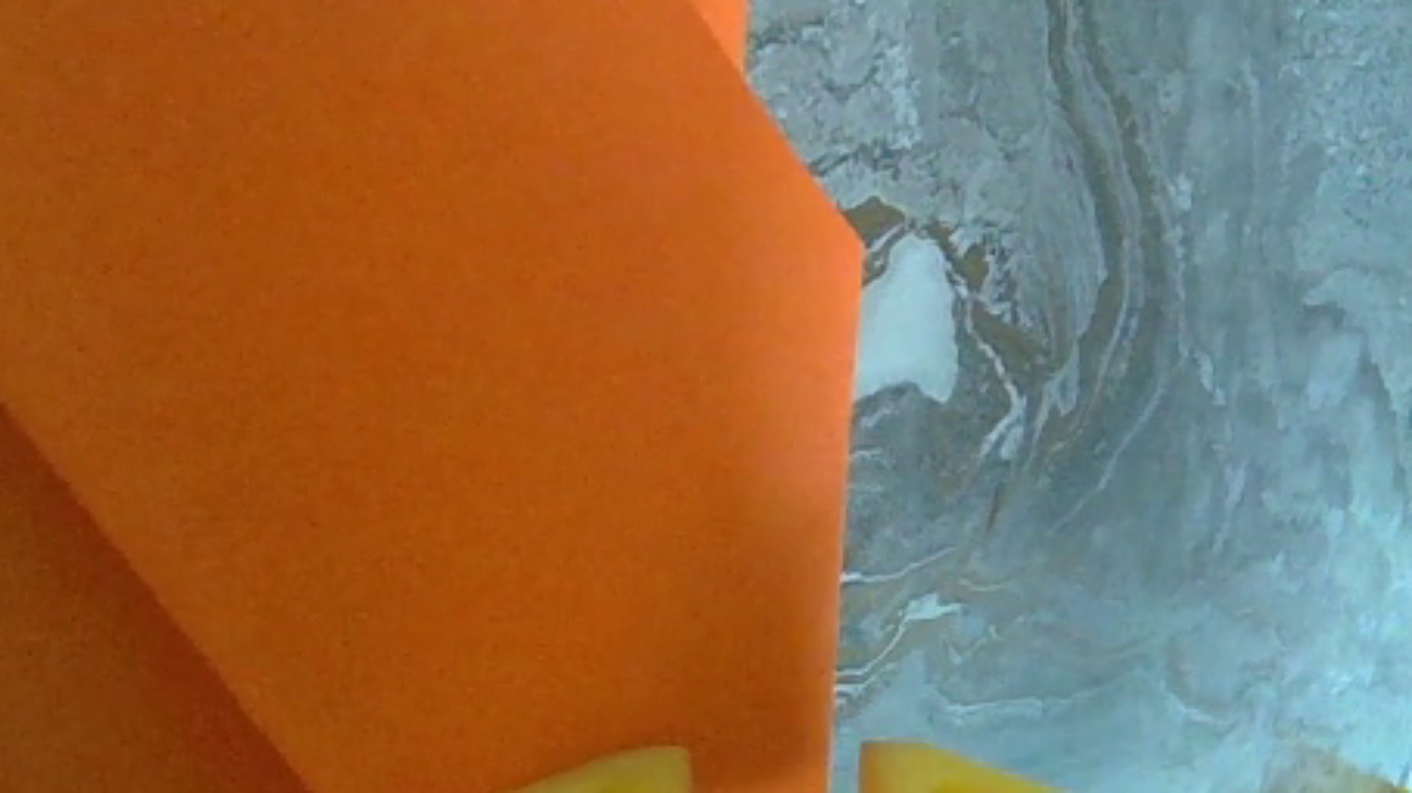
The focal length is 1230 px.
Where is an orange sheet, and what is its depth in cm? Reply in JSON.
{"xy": [200, 7], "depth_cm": 5.9}
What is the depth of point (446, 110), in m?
0.066
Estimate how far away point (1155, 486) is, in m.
0.179
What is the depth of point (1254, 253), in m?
0.182
